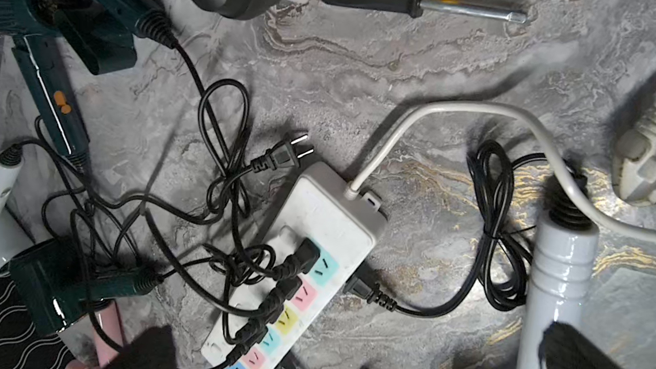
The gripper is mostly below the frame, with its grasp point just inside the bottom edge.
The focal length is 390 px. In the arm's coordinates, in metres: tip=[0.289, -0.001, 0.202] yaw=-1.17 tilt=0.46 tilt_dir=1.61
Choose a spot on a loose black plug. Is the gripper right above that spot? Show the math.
Loose black plug: pixel (285, 154)
Going straight down, the gripper lands at: (484, 128)
Error right in the picture ≈ -0.154 m
Error up in the picture ≈ -0.037 m
Picture right, in the arm's axes = (cos(yaw), sin(yaw)) = (cos(-1.17), sin(-1.17)) = (0.390, -0.921)
Picture up, in the arm's axes = (-sin(yaw), cos(yaw)) = (0.921, 0.390)
Move = error right · picture right + error up · picture up = -0.154 · (0.390, -0.921) + (-0.037) · (0.921, 0.390) = (-0.094, 0.127) m
Target = tip + move = (0.289, -0.001) + (-0.094, 0.127) = (0.195, 0.126) m
Length of the move = √((-0.094)² + 0.127²) = 0.158 m
Lined up (within 0.02 m)? 0.158 ≥ 0.02, so no
